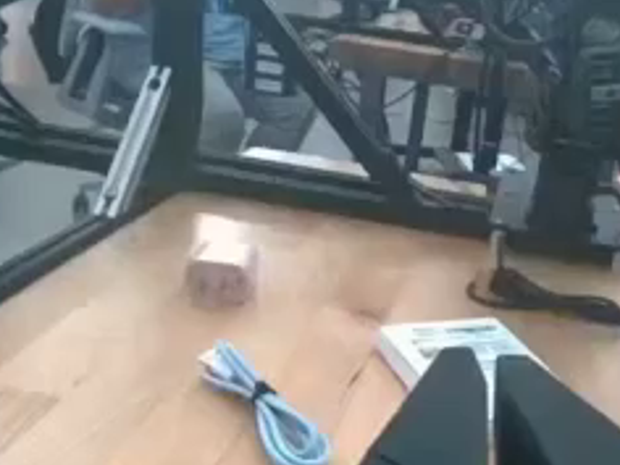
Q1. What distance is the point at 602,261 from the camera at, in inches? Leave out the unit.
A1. 28.3

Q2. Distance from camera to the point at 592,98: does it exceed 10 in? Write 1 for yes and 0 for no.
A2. 1

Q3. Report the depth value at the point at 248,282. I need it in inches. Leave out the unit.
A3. 22.9

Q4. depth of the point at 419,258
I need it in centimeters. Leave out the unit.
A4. 69.0

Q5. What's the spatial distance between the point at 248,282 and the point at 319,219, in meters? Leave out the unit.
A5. 0.196

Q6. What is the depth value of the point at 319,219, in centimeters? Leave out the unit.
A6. 76.5

